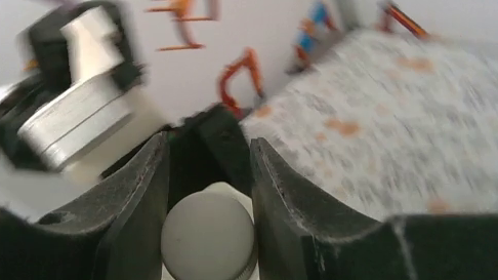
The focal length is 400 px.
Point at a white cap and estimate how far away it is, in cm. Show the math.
Location: (208, 243)
Edge pixels: (160, 243), (255, 237)
Size in pixels = √((255 - 160)² + (243 - 237)²) = 95 px
Physical size ≈ 2.7 cm
Depth = focal length × physical size / size in pixels = 400 × 2.7 / 95 = 11.4 cm
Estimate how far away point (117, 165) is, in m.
0.220
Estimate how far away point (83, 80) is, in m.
0.179
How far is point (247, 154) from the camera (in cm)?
22.1
